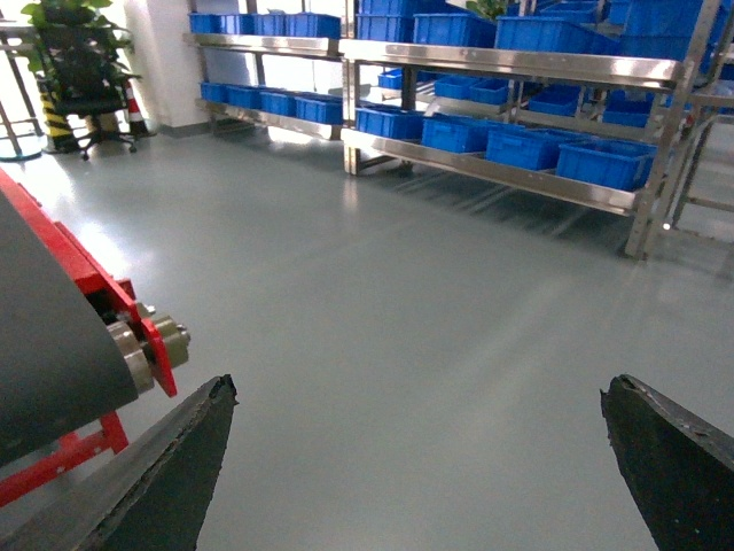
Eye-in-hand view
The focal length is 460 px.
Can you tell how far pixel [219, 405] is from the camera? 9.0 cm
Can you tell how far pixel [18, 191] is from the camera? 82.2 cm
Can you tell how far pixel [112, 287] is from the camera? 55.1 cm
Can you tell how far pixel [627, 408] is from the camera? 9.2 cm
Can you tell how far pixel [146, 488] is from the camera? 6.7 cm
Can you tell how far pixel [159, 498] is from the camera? 7.1 cm
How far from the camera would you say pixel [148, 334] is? 48.6 cm
